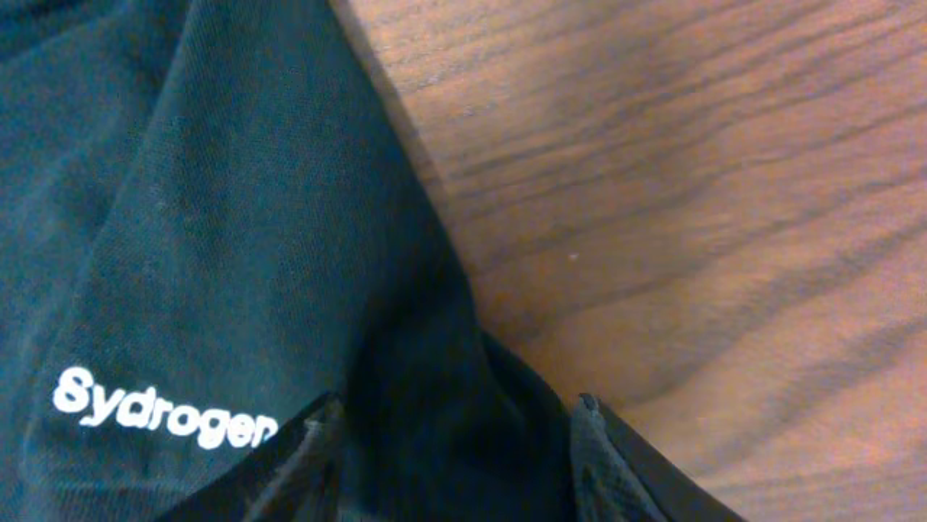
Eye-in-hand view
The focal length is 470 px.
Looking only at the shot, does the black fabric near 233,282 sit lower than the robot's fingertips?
No.
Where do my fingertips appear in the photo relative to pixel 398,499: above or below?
Above.
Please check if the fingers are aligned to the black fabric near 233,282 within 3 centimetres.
No.
